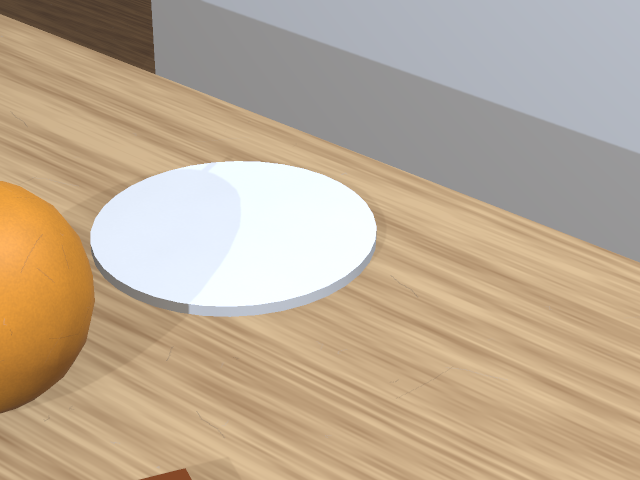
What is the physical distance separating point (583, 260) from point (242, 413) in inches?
5.75

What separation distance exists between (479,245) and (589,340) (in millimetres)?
68

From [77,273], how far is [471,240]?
0.17 meters

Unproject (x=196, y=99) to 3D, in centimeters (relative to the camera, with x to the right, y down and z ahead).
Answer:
(-5.1, -5.8, 74.6)

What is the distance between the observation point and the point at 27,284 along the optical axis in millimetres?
524

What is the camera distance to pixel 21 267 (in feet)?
1.72

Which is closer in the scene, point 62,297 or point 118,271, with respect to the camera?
point 62,297

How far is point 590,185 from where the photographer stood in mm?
1072

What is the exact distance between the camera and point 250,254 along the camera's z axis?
632 mm

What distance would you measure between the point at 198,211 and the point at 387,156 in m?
0.53

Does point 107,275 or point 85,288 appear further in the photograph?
point 107,275

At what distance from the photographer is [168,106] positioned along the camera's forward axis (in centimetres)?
74.1

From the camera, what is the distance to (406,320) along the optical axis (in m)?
0.60

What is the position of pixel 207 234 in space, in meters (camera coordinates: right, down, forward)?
(-0.040, -0.002, 0.644)

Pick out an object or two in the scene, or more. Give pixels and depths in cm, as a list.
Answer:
- coaster [233,238]: 64.2 cm

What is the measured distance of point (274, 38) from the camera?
1200 mm

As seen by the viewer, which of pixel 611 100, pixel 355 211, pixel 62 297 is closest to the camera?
pixel 62 297

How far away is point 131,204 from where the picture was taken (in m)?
0.66
